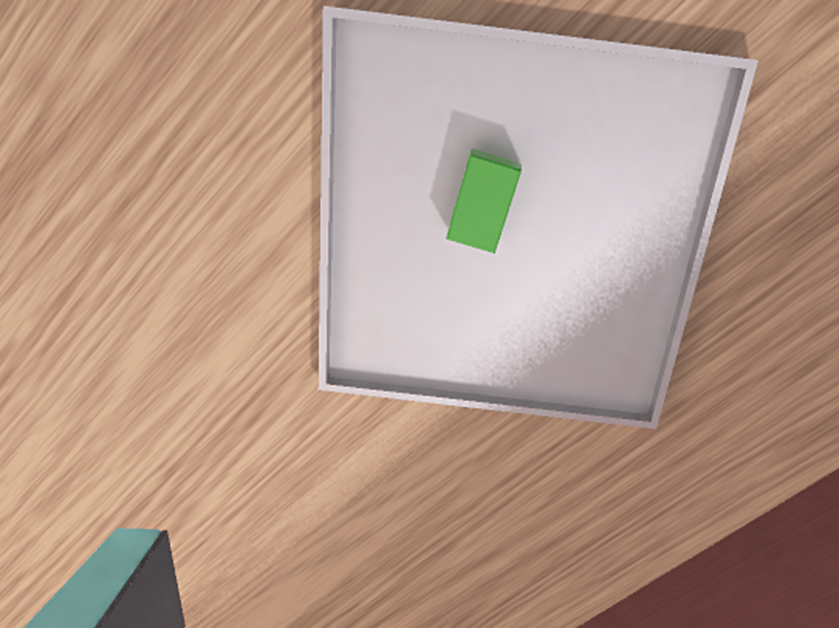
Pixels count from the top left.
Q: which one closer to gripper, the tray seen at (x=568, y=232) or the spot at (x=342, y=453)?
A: The tray seen at (x=568, y=232)
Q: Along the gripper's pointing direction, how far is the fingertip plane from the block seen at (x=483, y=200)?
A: 0.284m
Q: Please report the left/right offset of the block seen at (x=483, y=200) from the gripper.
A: 0.006m left
